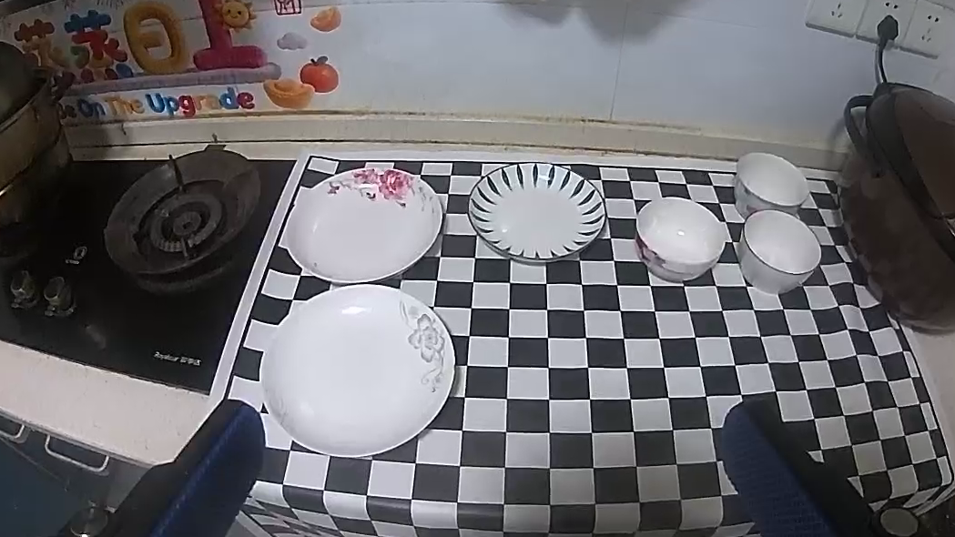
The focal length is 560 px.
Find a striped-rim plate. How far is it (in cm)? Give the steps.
Pixel: (538, 210)
Endpoints: (468, 217), (604, 208)
Size in pixels = √((604 − 468)² + (217 − 208)²) = 136 px
True size ≈ 19.0 cm
Depth = focal length × true size / size in pixels = 560 × 19.0 / 136 = 78.2 cm
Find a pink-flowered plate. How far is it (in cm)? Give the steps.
Pixel: (363, 225)
Endpoints: (288, 250), (441, 199)
Size in pixels = √((441 − 288)² + (250 − 199)²) = 161 px
True size ≈ 22.1 cm
Depth = focal length × true size / size in pixels = 560 × 22.1 / 161 = 76.9 cm
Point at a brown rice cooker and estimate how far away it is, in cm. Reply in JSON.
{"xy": [939, 210], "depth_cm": 50.3}
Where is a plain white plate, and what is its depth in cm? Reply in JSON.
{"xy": [358, 367], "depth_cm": 61.1}
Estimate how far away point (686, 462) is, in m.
0.531
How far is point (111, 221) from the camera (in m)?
0.699
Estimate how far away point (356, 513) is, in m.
0.508
